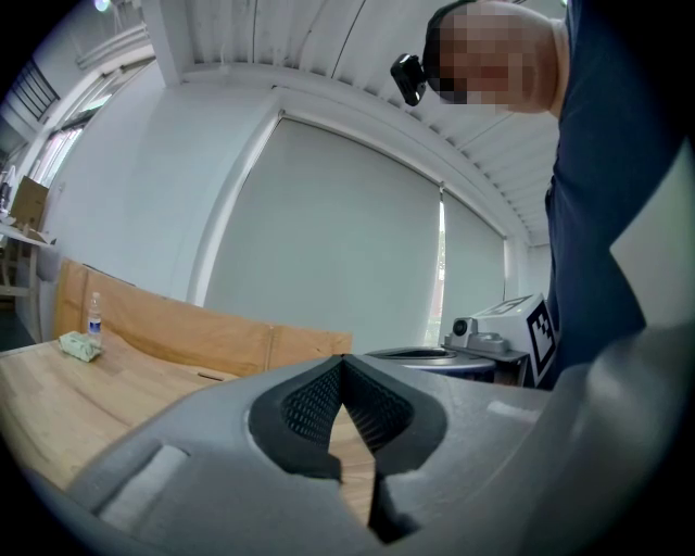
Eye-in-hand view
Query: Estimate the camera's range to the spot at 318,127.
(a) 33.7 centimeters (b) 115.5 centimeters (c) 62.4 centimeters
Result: (b)
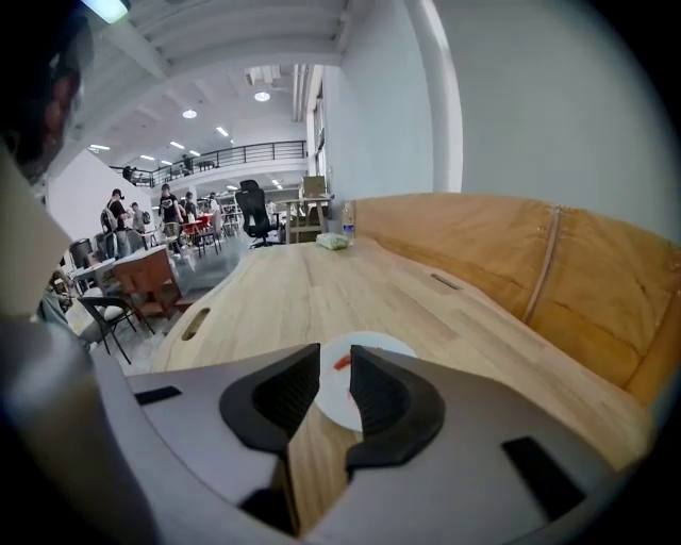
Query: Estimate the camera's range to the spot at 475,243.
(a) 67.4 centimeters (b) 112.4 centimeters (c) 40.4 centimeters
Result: (c)
